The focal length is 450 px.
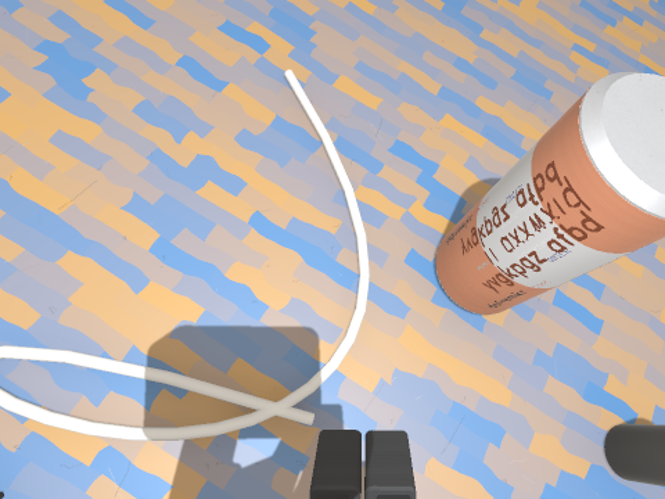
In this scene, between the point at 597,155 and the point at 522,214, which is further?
the point at 522,214

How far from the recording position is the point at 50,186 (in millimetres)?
236

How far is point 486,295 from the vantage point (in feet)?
0.698

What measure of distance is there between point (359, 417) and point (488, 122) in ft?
0.661

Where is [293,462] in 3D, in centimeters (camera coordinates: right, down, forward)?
(-1.7, 9.6, 20.6)

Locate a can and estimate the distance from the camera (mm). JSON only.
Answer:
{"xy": [590, 193], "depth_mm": 130}

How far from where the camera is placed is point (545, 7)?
0.338 metres

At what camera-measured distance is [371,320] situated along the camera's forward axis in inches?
9.20

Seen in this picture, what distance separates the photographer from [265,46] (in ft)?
0.938

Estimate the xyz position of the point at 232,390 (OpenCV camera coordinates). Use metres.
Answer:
(-0.045, 0.064, 0.210)

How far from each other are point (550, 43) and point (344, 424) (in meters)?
0.305

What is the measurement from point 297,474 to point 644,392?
194mm

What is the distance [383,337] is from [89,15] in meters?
0.251

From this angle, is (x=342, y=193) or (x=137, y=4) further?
(x=137, y=4)

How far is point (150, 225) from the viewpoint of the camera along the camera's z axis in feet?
0.775

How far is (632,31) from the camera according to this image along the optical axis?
34.4 cm

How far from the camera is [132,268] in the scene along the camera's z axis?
22.7 cm
